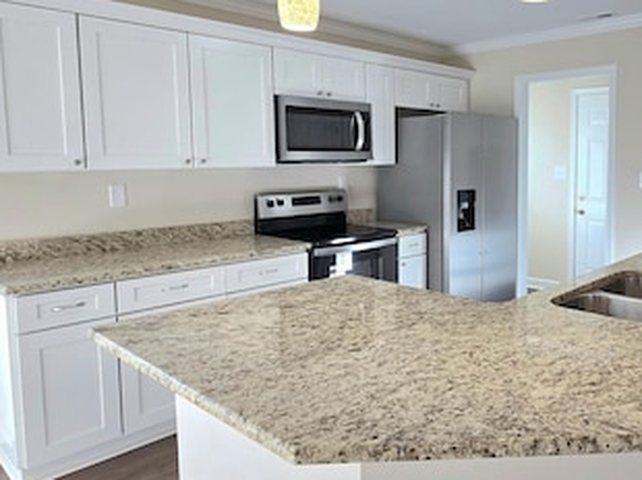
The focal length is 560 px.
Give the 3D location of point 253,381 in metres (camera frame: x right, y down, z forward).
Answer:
(-0.12, 0.28, 1.21)

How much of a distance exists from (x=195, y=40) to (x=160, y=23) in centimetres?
20

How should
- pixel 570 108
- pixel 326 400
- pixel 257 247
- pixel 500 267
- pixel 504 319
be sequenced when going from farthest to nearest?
pixel 570 108
pixel 500 267
pixel 257 247
pixel 504 319
pixel 326 400

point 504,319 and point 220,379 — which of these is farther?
point 504,319

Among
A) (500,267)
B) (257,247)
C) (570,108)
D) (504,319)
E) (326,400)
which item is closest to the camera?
(326,400)

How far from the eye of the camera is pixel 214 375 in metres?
1.26

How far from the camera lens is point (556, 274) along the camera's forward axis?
18.8 ft

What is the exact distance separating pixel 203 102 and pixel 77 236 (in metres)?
0.97

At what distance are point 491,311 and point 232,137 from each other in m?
2.31

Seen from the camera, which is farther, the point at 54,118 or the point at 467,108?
the point at 467,108

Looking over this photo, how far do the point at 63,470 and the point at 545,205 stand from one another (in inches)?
186

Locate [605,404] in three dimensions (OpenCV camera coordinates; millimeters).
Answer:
(510, 296, 937)

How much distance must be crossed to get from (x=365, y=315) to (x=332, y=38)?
312cm

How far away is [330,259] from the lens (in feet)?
11.7

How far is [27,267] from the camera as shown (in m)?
3.03

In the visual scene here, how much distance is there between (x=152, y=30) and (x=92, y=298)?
1412mm

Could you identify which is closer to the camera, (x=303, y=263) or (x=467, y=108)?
(x=303, y=263)

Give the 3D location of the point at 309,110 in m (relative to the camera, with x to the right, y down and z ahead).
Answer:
(-0.04, -0.86, 3.77)

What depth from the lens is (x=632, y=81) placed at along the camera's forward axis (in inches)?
143

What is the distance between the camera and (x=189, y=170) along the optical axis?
363 cm

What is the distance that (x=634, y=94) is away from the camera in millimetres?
3627

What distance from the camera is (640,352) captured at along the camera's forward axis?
3.85 feet

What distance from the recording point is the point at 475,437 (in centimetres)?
88
